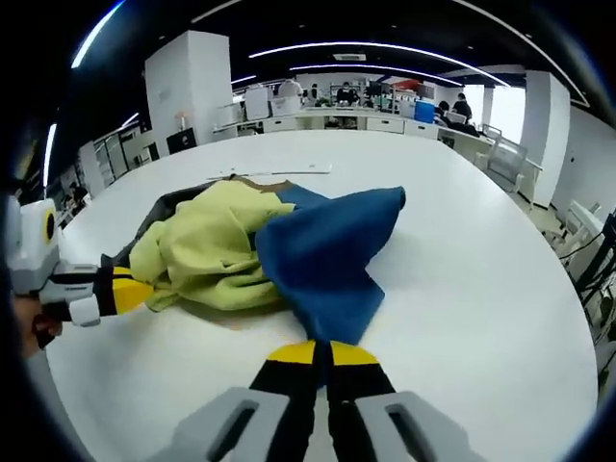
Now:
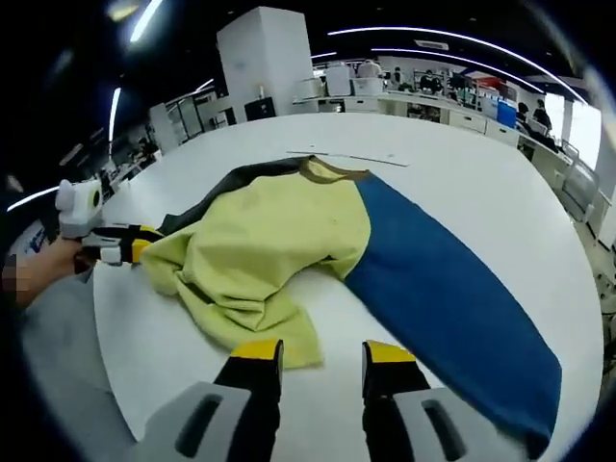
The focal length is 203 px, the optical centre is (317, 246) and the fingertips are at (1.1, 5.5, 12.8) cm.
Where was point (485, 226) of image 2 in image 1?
[419, 211]
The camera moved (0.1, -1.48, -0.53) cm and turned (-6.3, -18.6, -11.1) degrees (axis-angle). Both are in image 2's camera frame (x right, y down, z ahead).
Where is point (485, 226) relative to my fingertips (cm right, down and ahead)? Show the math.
Same point in image 1: (419, 211)
Lens distortion: too large to triangulate
Depth ≈ 20.5 cm
Right of the camera ≈ 22.7 cm
Down from the camera ≈ -2.6 cm
From the fingertips = (right, down, depth) − fingertips = (22.7, -2.6, 20.5) − (1.1, 5.5, 12.8) = (21.6, -8.1, 7.7) cm
Would closing now pinch that exact spot? no
